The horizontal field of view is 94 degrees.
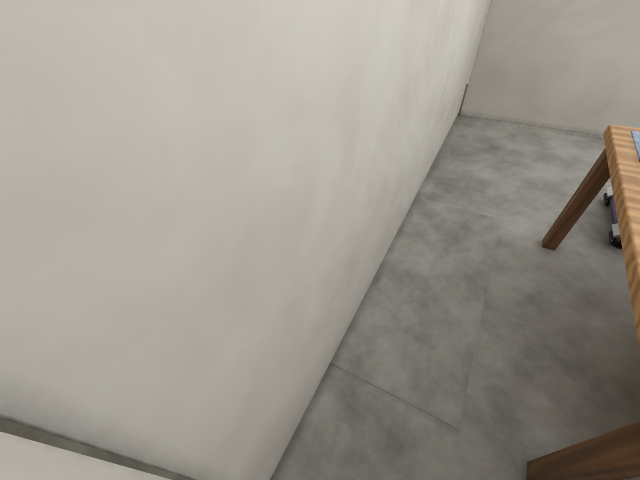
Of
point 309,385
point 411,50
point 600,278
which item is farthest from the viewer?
point 600,278

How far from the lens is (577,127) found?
265.4 cm

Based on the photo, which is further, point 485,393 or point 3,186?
point 485,393

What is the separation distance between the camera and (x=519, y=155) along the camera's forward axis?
2477mm

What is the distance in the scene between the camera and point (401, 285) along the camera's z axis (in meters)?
1.659

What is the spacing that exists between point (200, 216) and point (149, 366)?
21.4 centimetres

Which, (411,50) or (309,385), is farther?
(309,385)

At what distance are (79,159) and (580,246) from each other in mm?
2321

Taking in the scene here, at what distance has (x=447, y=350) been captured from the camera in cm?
139.6

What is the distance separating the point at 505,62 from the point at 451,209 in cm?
159.2

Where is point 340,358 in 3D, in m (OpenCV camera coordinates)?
(0.096, 0.552, 1.400)

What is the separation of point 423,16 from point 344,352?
1363 mm

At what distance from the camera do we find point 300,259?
28.88 inches

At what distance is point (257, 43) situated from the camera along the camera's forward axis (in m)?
0.396

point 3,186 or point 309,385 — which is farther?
point 309,385

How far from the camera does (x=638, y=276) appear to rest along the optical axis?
79.1 centimetres

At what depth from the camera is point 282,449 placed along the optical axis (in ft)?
3.709

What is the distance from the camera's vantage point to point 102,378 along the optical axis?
34.6cm

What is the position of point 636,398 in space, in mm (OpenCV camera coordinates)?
(1285, 644, 1220)

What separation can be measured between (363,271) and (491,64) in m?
2.478

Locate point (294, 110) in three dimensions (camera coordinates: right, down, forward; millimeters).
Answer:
(-44, -223, 517)

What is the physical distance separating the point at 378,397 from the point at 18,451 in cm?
125.7

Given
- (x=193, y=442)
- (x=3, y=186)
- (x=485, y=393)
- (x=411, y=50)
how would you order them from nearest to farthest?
(x=3, y=186) → (x=193, y=442) → (x=411, y=50) → (x=485, y=393)
